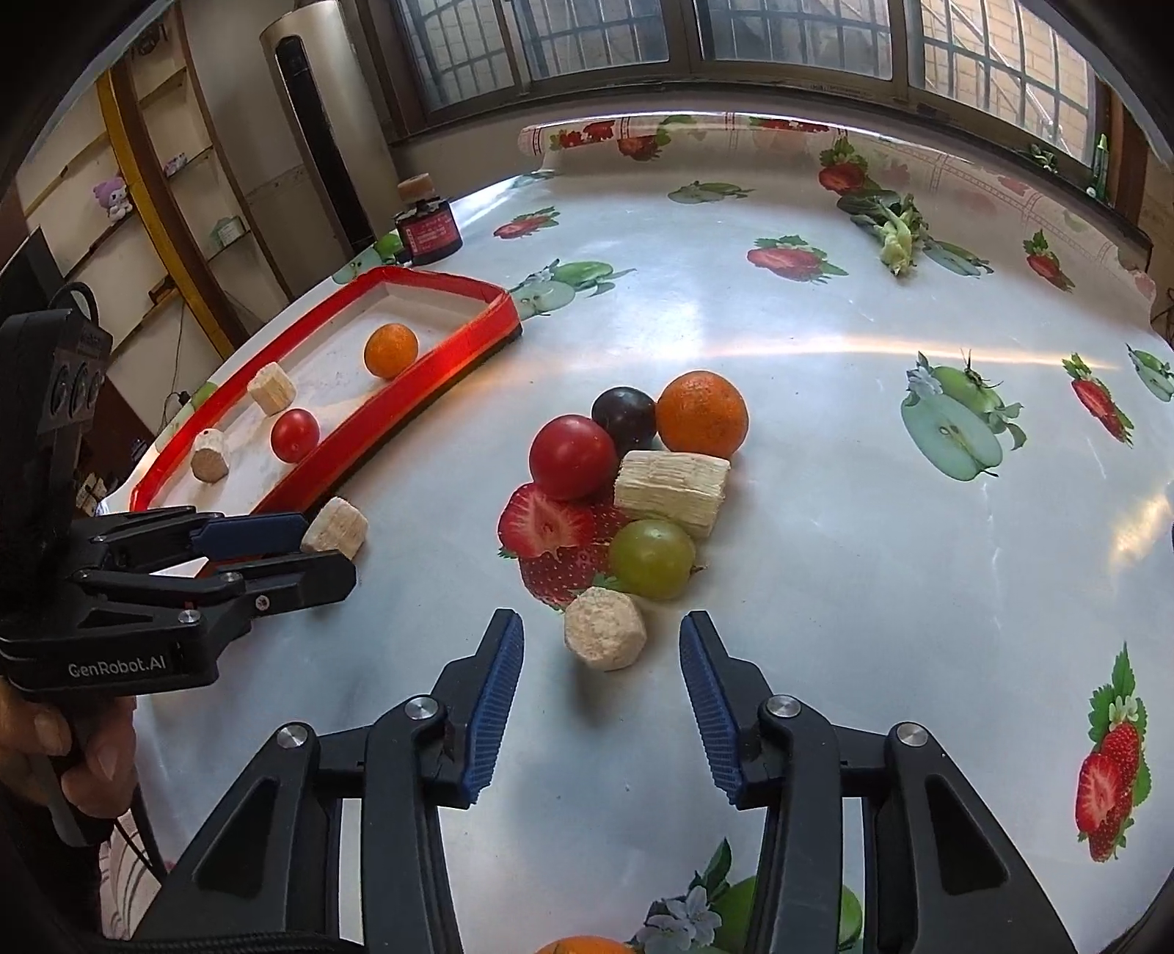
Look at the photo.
Is the dark plum nearer to the camera than the pale hexagonal block at (x=604, y=629), or the other way round? Answer in a sentence. Answer: Of the pale hexagonal block at (x=604, y=629) and the dark plum, the shallower in depth is the pale hexagonal block.
Is the red tomato nearer to the camera than the green grape, or the other way round? Answer in a sentence. Answer: Of the green grape and the red tomato, the shallower in depth is the green grape.
Do you know how wide the green grape is? Answer in a sentence. Answer: Side to side, the width of the green grape is about 0.028 m.
Looking at the rectangular pale block at (x=672, y=481), how wide is it? Answer in a sentence. Answer: To fit around the rectangular pale block at (x=672, y=481), the fingers should spread 0.023 m.
is the pale hexagonal block at (x=604, y=629) thinner than 0.05 m across Answer: yes
Distance between the orange at (x=702, y=412) and the rectangular pale block at (x=672, y=481) please
Answer in a sentence. Answer: The estimated distance from the rectangular pale block at (x=672, y=481) to the orange is 0.032 m.
